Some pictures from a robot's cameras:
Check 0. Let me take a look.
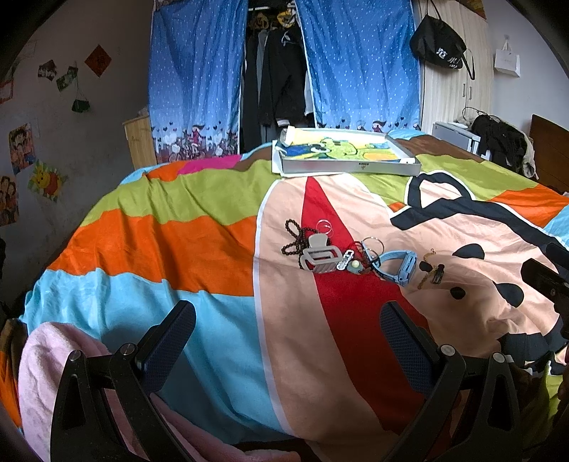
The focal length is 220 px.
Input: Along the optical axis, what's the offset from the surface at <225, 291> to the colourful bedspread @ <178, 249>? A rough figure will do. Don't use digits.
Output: eight centimetres
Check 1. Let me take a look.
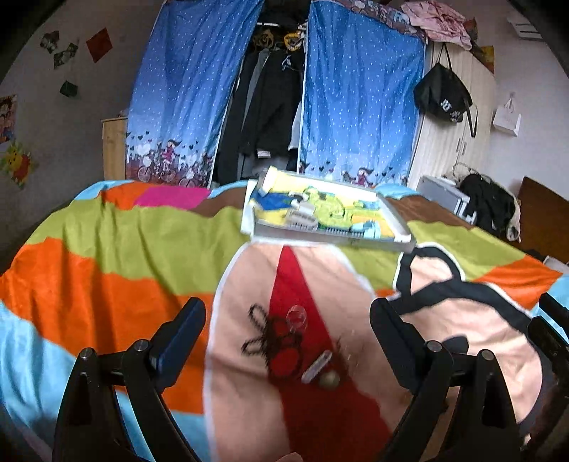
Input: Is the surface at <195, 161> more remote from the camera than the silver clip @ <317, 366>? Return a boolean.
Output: true
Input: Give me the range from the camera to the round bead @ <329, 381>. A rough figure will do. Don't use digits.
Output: twenty-three centimetres
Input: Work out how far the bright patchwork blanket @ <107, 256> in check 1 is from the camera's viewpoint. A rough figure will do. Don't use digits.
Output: thirty-one centimetres
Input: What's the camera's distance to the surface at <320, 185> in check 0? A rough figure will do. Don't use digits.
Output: forty-five centimetres
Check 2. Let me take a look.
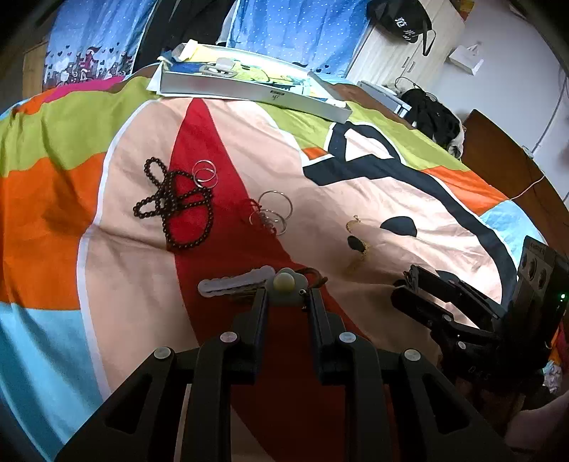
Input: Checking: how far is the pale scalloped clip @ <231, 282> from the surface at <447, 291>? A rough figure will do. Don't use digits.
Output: twenty centimetres
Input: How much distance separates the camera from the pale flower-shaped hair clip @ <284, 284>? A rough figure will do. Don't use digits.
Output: twelve centimetres
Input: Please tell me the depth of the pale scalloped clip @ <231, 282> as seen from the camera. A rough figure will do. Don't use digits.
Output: thirteen centimetres
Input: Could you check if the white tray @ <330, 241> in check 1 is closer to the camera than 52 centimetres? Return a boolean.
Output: true
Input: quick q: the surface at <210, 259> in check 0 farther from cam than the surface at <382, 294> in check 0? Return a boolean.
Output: true
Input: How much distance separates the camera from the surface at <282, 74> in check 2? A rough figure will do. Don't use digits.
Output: forty-four centimetres
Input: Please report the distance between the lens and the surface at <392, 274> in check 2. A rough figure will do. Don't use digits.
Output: twenty-two centimetres
